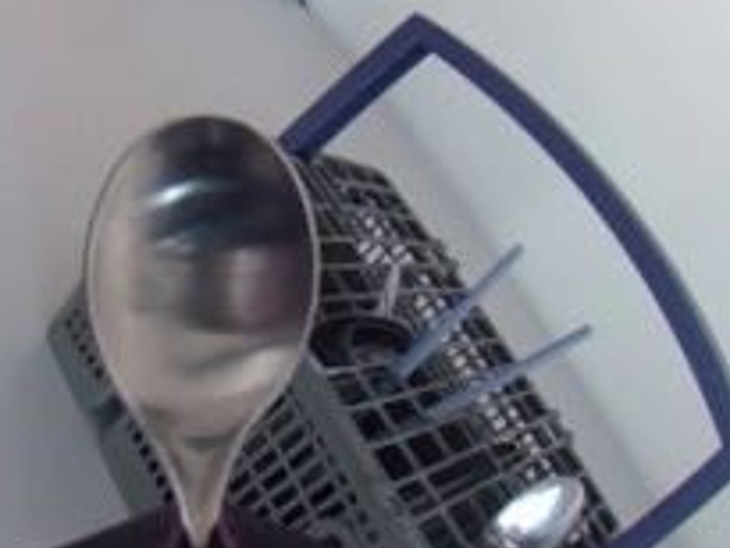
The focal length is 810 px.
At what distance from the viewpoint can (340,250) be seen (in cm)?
32.9

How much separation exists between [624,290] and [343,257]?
497mm

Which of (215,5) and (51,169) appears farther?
(215,5)

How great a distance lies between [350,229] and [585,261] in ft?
1.61

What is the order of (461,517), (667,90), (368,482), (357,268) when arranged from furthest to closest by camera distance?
(667,90)
(357,268)
(461,517)
(368,482)

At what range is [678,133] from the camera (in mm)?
726

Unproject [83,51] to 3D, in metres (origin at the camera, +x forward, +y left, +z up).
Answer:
(0.543, 0.197, 0.163)

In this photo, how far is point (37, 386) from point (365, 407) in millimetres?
153

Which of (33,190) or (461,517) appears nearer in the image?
(461,517)

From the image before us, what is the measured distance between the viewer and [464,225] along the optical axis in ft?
2.67

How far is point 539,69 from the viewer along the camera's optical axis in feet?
2.67

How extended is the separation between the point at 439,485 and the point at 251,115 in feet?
1.45

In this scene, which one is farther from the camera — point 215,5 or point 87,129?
point 215,5

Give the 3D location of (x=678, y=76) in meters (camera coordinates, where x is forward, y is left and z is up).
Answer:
(0.726, -0.307, 0.188)

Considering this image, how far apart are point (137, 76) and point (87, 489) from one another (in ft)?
1.17

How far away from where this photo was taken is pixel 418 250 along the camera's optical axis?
1.259ft

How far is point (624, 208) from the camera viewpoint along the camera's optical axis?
27.1 centimetres

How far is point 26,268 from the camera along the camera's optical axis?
0.37 metres

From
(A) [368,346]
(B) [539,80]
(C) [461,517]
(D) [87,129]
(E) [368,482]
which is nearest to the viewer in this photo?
(E) [368,482]

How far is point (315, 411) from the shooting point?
0.26 m

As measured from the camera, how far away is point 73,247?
40.1 cm

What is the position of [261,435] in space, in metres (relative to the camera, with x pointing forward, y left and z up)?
(0.280, 0.036, -0.057)

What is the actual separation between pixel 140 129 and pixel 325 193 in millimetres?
227
